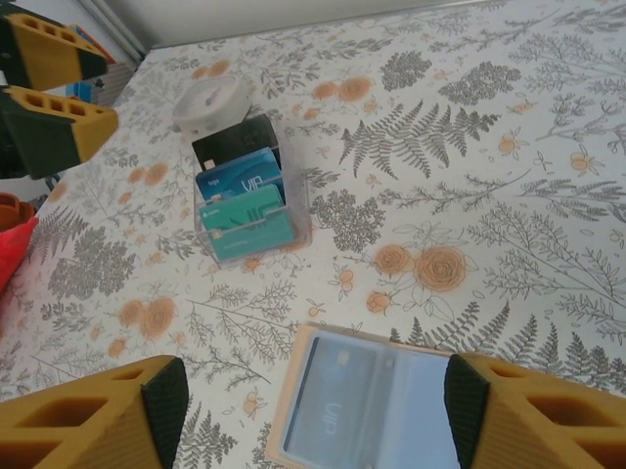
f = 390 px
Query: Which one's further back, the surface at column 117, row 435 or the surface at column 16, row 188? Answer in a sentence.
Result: The surface at column 16, row 188 is the farther one.
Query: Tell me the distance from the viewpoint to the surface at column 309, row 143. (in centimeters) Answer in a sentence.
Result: The camera is 44.3cm from the surface at column 309, row 143.
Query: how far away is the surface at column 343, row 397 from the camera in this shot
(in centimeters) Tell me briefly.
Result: 28.4cm, roughly.
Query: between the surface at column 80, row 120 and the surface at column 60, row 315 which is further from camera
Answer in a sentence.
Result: My answer is the surface at column 60, row 315.
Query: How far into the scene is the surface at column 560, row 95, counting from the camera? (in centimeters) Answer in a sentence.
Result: It's 34.3cm away.
